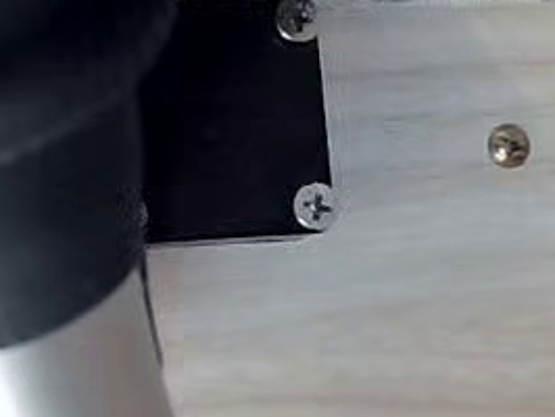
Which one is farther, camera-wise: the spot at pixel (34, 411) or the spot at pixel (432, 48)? the spot at pixel (432, 48)
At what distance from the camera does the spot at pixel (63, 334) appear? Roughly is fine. 6 centimetres
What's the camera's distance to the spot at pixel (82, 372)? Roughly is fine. 6 centimetres
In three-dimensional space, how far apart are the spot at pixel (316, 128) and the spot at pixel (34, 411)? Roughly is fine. 8 centimetres
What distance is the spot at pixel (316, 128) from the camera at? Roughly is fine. 13 centimetres
